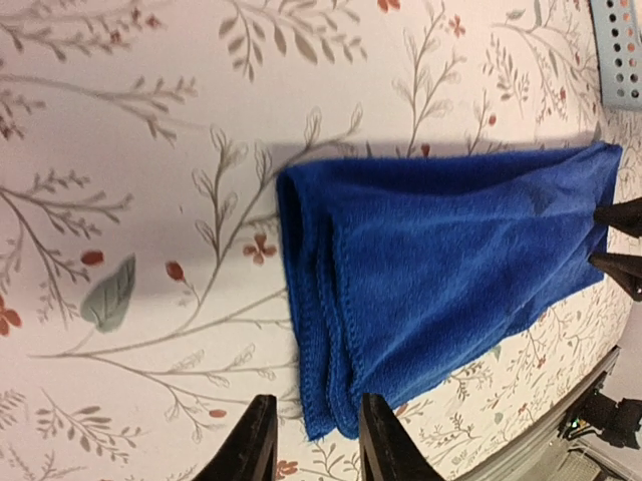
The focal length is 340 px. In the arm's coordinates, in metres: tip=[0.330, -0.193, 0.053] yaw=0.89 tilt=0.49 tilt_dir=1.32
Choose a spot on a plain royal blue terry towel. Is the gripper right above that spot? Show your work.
Plain royal blue terry towel: at (422, 261)
Going straight down, the gripper lands at: (266, 333)
Gap right in the picture ≈ 0.074 m
Gap up in the picture ≈ 0.024 m
Picture right, in the arm's axes = (cos(yaw), sin(yaw)) = (cos(0.89), sin(0.89)) = (0.629, 0.777)
Picture up, in the arm's axes = (-sin(yaw), cos(yaw)) = (-0.777, 0.629)
Move = gap right · picture right + gap up · picture up = 0.074 · (0.629, 0.777) + 0.024 · (-0.777, 0.629) = (0.028, 0.073) m
Goal = tip + move = (0.330, -0.193) + (0.028, 0.073) = (0.358, -0.120) m
Distance to move = √(0.028² + 0.073²) = 0.078 m
Lined up (within 0.02 m)? 0.078 ≥ 0.02, so no
